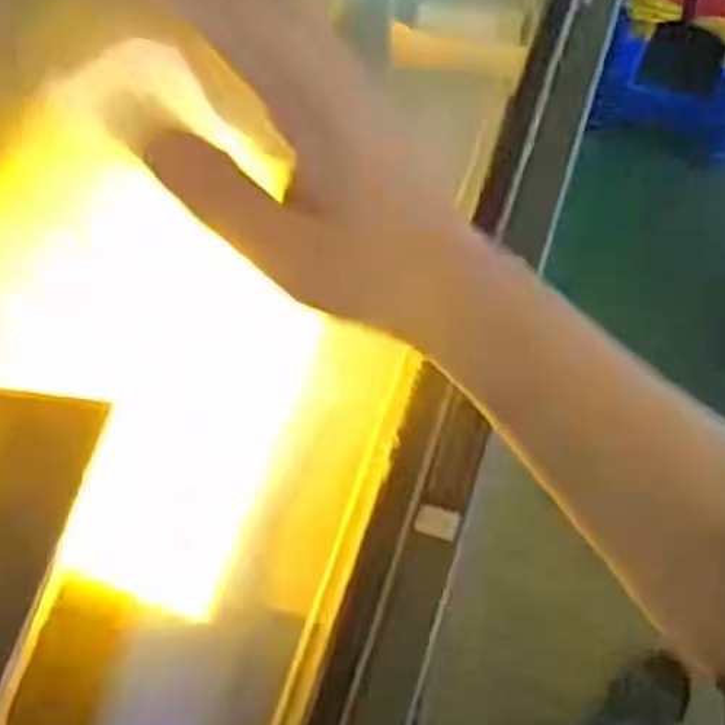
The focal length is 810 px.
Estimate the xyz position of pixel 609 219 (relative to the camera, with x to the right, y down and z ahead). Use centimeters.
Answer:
(61.4, -35.6, 195.8)

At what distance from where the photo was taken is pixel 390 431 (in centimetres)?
65.1

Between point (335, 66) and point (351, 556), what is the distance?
61.3 centimetres

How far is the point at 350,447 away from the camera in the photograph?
658mm

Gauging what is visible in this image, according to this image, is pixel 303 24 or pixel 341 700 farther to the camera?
pixel 303 24

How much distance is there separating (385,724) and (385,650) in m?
0.05

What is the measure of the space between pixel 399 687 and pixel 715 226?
1627 mm

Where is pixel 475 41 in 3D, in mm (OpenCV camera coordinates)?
(155, -435, 1097)

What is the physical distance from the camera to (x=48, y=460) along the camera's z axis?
638 millimetres

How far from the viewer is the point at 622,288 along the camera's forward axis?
2007 mm

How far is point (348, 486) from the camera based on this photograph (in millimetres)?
649

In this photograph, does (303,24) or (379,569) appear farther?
(303,24)

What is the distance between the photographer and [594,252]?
6.536 ft

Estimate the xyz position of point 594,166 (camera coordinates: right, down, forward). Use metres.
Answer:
(0.563, -0.473, 1.911)

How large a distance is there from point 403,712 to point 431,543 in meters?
0.12

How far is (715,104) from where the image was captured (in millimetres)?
1725

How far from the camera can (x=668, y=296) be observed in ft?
6.46

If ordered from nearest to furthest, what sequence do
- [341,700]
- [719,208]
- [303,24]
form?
[341,700] < [303,24] < [719,208]

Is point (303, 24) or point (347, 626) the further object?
point (303, 24)

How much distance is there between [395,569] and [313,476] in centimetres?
9.9

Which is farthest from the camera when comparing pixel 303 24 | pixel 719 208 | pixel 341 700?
pixel 719 208

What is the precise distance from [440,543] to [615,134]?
4.963 ft

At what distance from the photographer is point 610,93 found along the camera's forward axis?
5.992 feet
